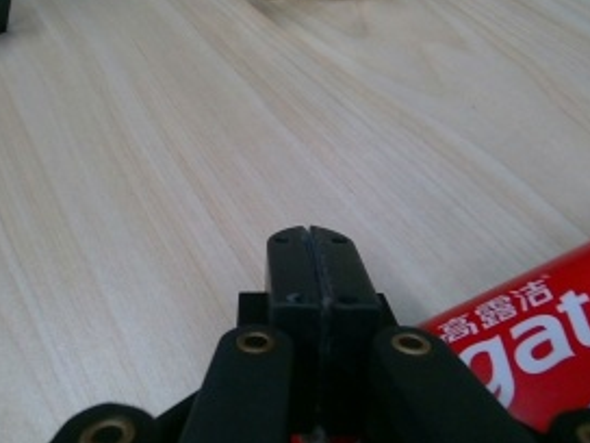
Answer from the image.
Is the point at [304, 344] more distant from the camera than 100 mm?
No.
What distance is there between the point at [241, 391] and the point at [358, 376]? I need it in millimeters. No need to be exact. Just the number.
26
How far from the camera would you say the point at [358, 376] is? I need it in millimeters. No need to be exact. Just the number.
78
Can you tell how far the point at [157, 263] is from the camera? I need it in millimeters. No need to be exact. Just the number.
146
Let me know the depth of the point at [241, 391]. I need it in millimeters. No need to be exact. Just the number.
59
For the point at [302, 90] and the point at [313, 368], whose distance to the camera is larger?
point at [302, 90]
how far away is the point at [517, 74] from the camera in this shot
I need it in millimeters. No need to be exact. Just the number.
168
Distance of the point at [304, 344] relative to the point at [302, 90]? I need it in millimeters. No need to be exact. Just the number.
121
